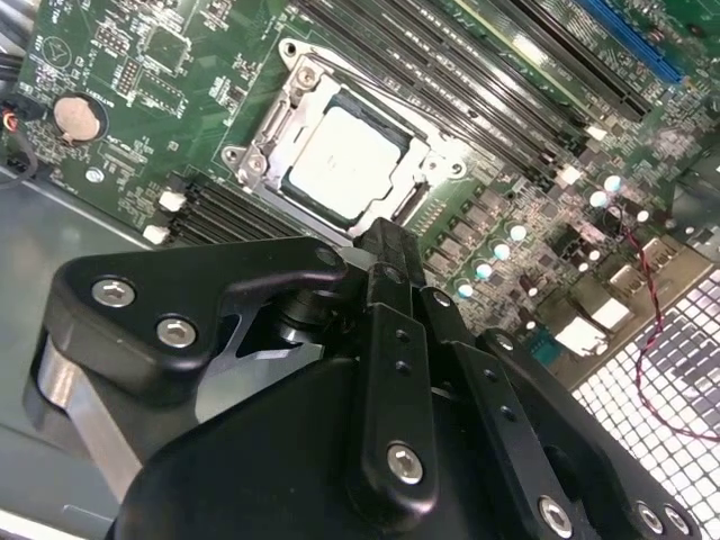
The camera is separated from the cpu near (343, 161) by 0.210 meters.
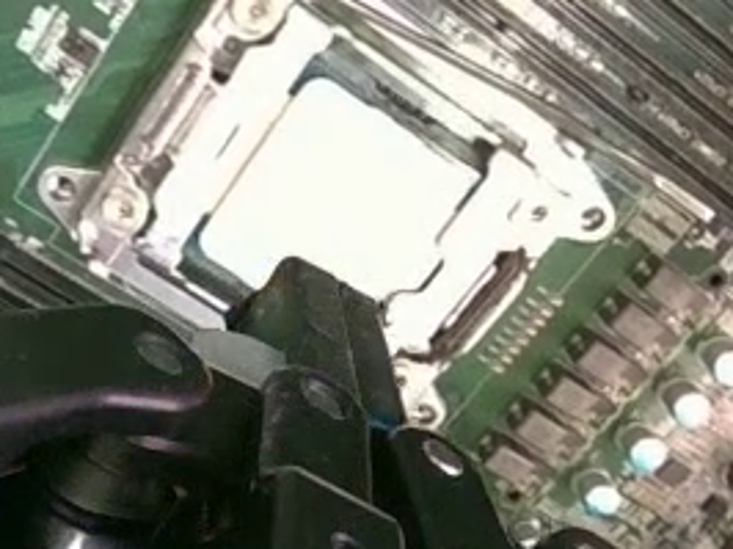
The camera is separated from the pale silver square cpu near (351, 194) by 0.221 meters.
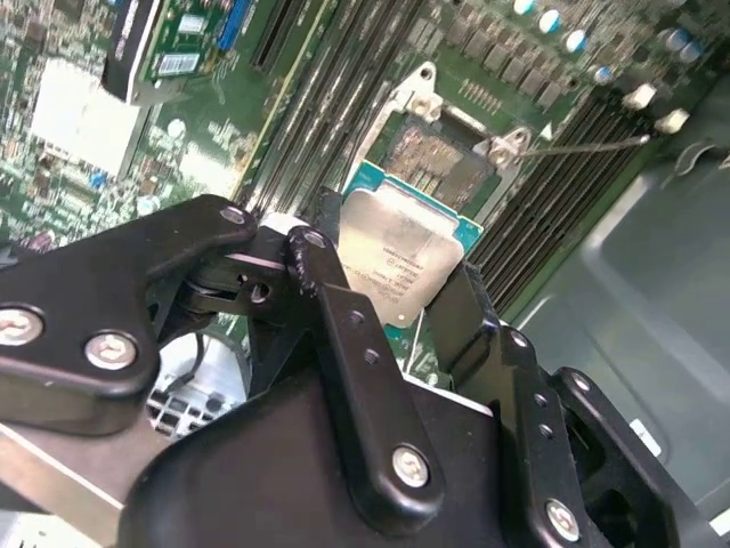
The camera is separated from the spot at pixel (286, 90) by 0.215 meters.
